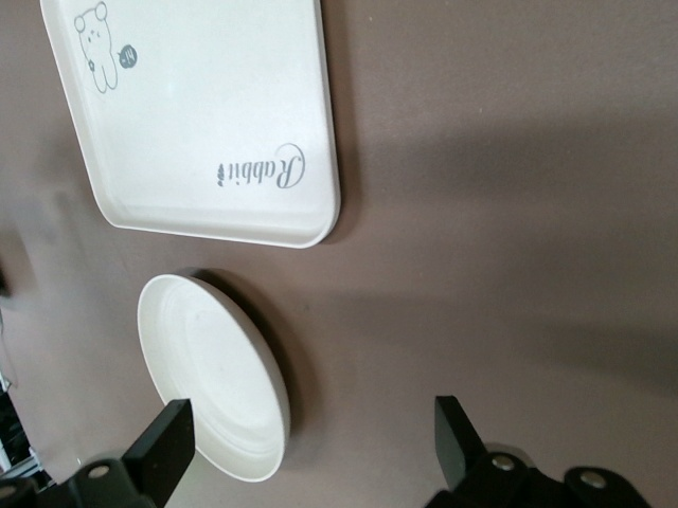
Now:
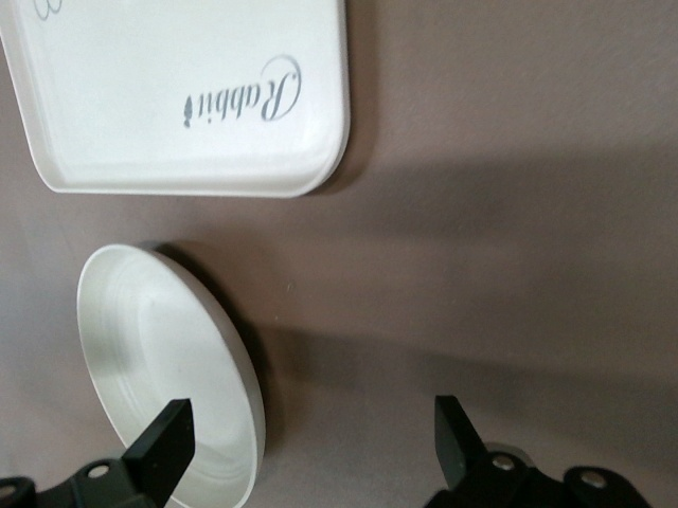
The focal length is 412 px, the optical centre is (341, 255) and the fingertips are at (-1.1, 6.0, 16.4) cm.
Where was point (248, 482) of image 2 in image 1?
[278, 455]
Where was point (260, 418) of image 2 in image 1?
[285, 407]
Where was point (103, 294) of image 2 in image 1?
[157, 310]
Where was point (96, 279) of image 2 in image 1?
[152, 299]
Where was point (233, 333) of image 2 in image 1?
[262, 343]
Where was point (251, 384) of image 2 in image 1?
[277, 381]
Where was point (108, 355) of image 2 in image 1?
[163, 356]
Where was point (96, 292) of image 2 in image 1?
[153, 308]
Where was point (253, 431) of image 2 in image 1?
[280, 416]
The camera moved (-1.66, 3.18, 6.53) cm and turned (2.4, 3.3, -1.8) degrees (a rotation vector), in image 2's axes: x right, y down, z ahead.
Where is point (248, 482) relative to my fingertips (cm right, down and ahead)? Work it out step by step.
In image 1: (278, 455)
Lens distortion: small
Corrected for the turn = (278, 455) rotated by (-2.4, -3.3, 1.8) degrees = (245, 477)
Parallax in y = 477 − 482 = -5 px, too small to triangulate
Depth by eye ≈ 25.5 cm
Right of the camera ≈ -5.8 cm
Down from the camera ≈ 14.2 cm
Offset = (right, down, depth) − fingertips = (-5.8, 14.2, 25.5) − (-1.1, 6.0, 16.4) = (-4.7, 8.2, 9.1) cm
If I closed now, would that point be between the fingertips? no
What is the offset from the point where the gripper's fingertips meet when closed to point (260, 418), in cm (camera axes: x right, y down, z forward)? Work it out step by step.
In image 1: (285, 407)
Lens distortion: small
Corrected for the turn = (285, 407) rotated by (-2.4, -3.3, 1.8) degrees = (254, 426)
Parallax in y = 426 − 418 = 8 px, too small to triangulate
Depth by eye ≈ 23.5 cm
Right of the camera = (x − centre x) × depth ÷ focal length = (260 − 341) × 23.5 ÷ 412 = -4.6 cm
Down from the camera = (y − centre y) × depth ÷ focal length = (418 − 255) × 23.5 ÷ 412 = 9.3 cm
Offset = (right, down, depth) − fingertips = (-4.6, 9.3, 23.5) − (-1.1, 6.0, 16.4) = (-3.5, 3.3, 7.1) cm
If I closed now, would that point be between the fingertips? no
